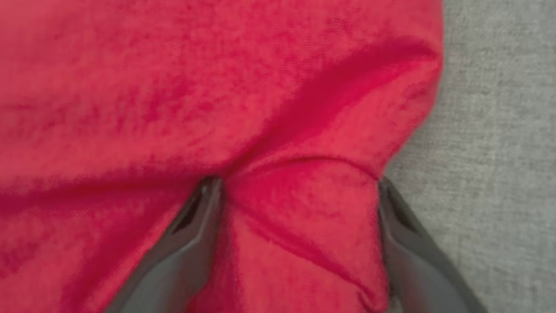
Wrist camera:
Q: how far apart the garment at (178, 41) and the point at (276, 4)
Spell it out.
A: twenty-six millimetres
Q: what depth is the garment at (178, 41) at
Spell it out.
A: eighty-nine millimetres
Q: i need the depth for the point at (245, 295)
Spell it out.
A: eighty-three millimetres
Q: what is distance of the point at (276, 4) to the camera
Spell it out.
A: ninety millimetres
